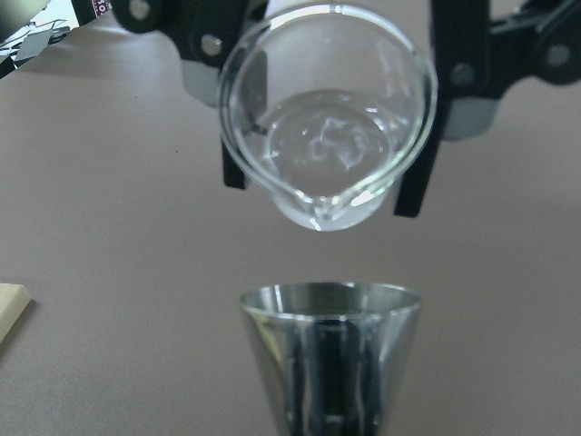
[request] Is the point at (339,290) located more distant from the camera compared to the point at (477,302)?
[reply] no
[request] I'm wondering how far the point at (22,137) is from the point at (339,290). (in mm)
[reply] around 543 mm
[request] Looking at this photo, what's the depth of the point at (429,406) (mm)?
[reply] around 271 mm
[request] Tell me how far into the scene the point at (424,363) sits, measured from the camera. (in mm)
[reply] around 294 mm
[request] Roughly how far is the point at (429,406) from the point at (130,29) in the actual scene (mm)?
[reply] around 269 mm
